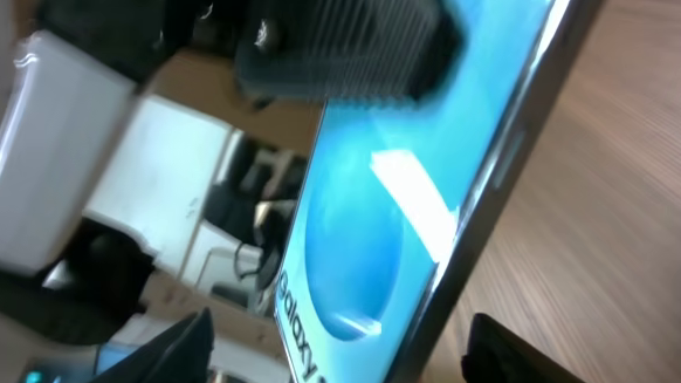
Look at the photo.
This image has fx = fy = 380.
**Which one's further back, the surface at 440,230 or the surface at 286,319?**
surface at 286,319

**Compare the depth of the surface at 207,323 and the surface at 126,41; which is closer to the camera?**
surface at 207,323

**Let me check the distance from the surface at 77,152 to the surface at 286,319. Answer in m. Leave out the unit.**
0.200

**Find the distance between the surface at 111,381 and the camera. Answer in m. Leave out the unit.**
0.060

**depth of the surface at 422,282
Answer in m. Leave out the unit.**
0.067

**How far away does the surface at 77,152 sit from the point where this was shot, in m? Leave out the unit.**
0.237

**Between the surface at 207,323 and the surface at 440,230, how far is it, in m? Leave out the unit.**
0.065

**Between the surface at 422,282 and the surface at 126,41, what's the distance, in m? Leave out the unit.**
0.200

